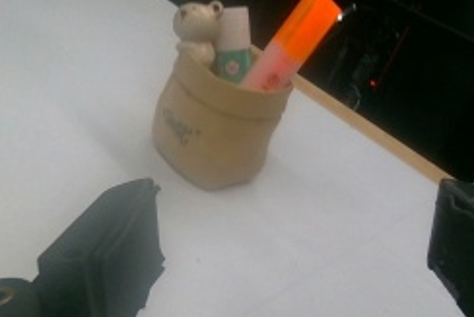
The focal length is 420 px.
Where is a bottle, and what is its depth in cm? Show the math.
Pixel: (315, 14)
Edges: (276, 33), (307, 56)
Size in the image = √((307 - 276)² + (56 - 33)²) = 39 px
True size ≈ 2.3 cm
Distance from the camera = focal length × true size / size in the image = 420 × 2.3 / 39 = 24.8 cm
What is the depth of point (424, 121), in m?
1.755
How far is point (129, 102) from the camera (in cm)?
34.5
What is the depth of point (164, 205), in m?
0.257
